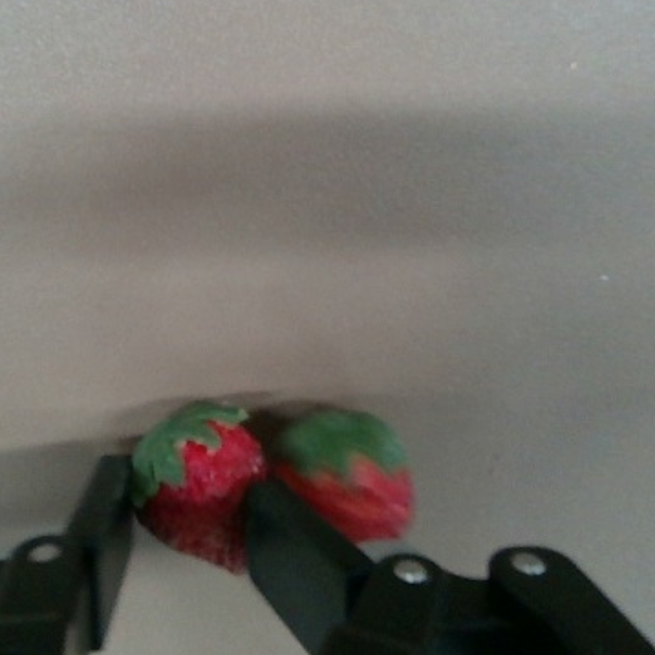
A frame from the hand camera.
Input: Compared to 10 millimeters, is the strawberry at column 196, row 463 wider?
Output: Yes.
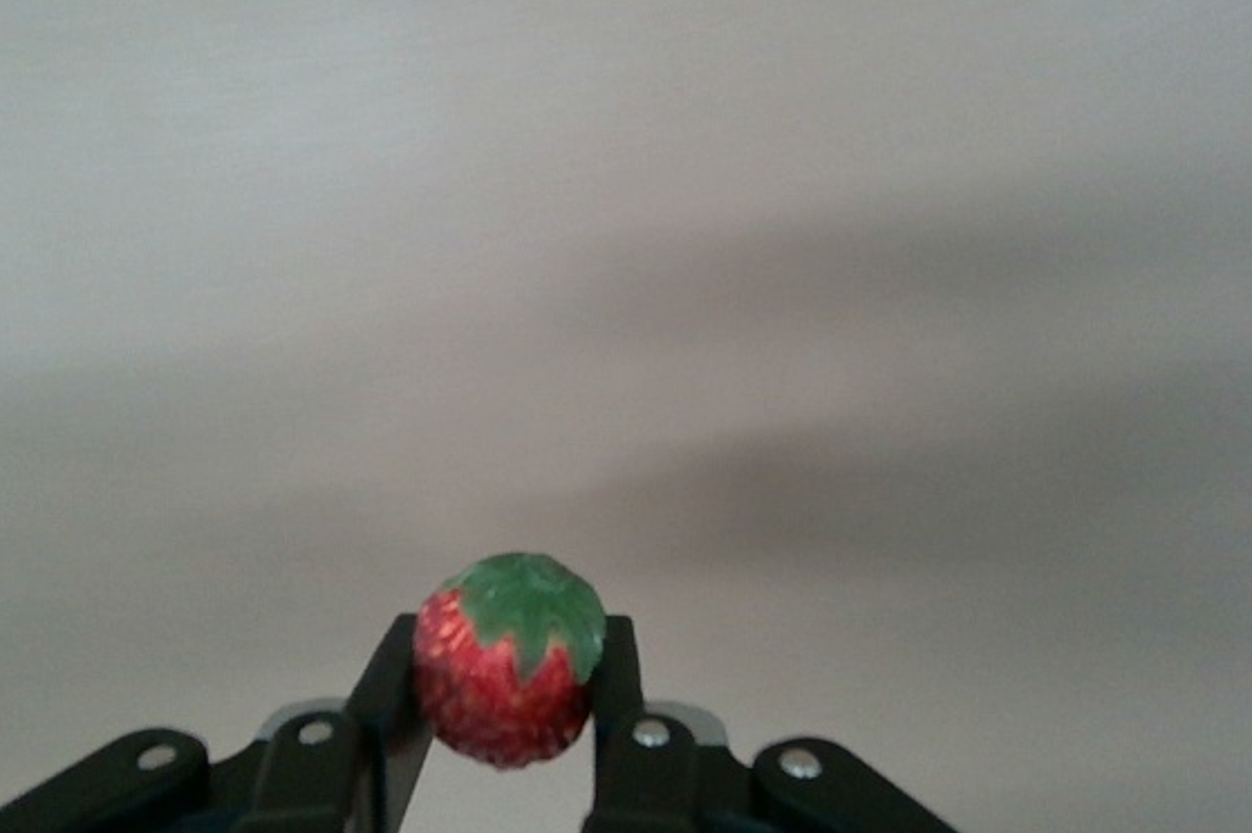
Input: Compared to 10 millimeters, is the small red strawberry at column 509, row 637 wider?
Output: Yes.
